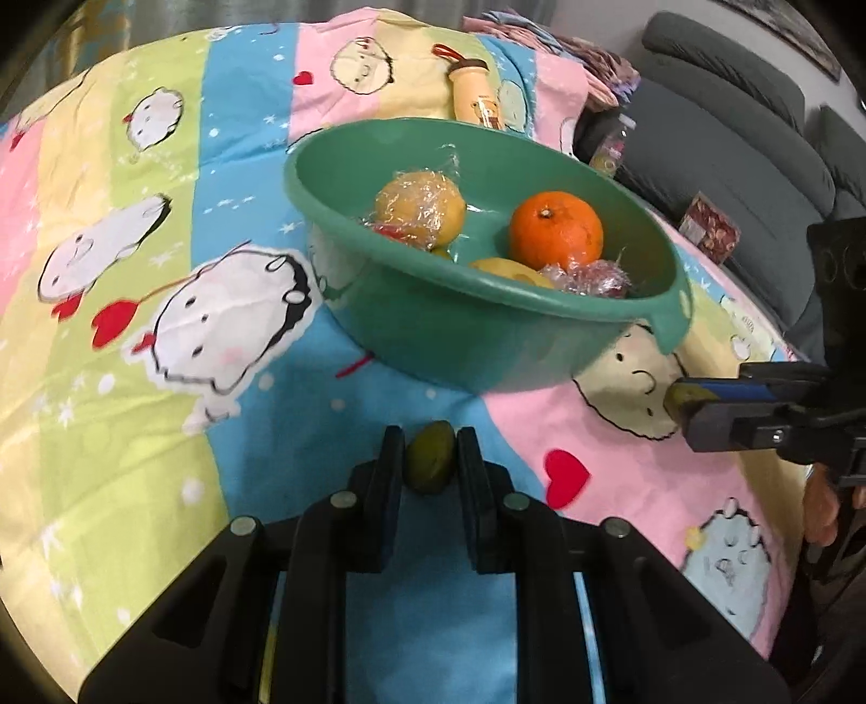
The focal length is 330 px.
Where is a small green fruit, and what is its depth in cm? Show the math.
Position in the image: (430, 456)
Opposite edges: (430, 423), (430, 494)
Apparent size = 494 − 423 = 71 px
True size ≈ 2.6 cm
Distance = focal length × true size / apparent size = 330 × 2.6 / 71 = 12.1 cm
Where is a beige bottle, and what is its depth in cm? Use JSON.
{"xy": [477, 97], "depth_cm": 36.4}
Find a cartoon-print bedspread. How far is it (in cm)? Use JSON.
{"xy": [162, 302], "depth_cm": 14.8}
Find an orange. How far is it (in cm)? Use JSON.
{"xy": [556, 232], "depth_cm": 18.0}
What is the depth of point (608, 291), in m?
0.162
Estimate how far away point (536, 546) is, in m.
0.062
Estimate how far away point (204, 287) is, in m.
0.161
